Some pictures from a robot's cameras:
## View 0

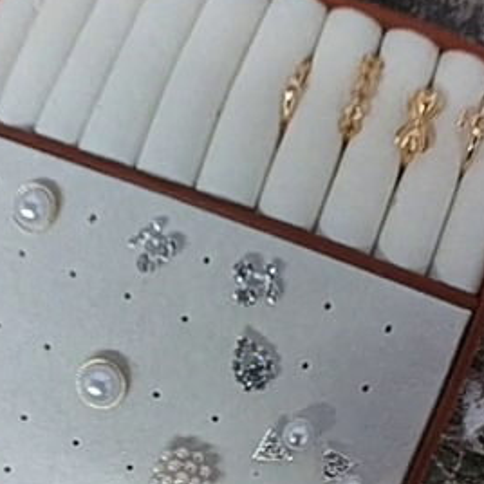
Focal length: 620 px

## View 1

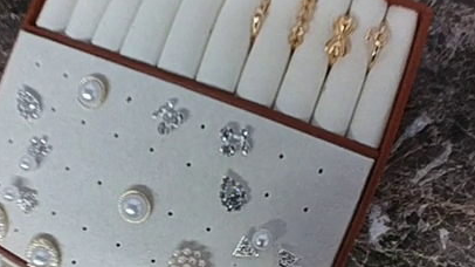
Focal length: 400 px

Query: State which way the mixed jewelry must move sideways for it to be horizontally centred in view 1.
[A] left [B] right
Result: [B]
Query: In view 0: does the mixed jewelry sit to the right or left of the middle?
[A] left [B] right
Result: [A]
